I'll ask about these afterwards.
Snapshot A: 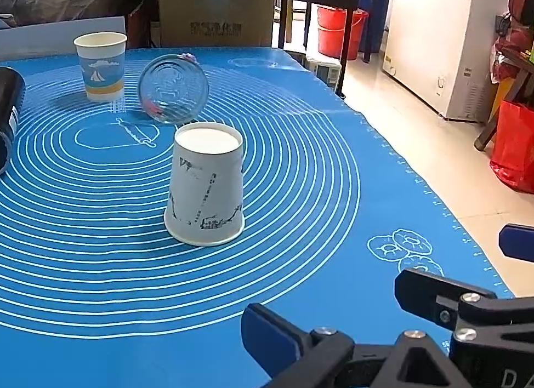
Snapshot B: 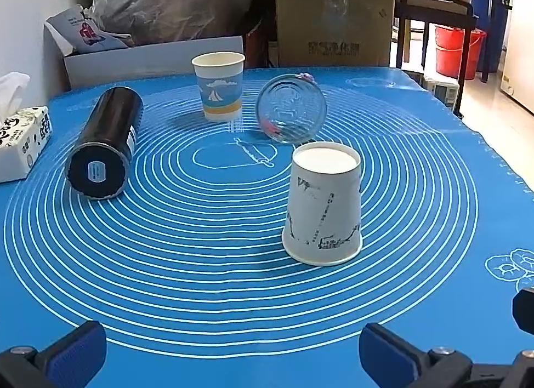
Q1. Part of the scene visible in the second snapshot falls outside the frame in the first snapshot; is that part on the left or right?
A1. left

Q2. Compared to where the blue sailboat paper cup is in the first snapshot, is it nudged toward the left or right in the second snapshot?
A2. right

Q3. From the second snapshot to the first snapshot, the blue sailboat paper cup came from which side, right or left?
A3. right

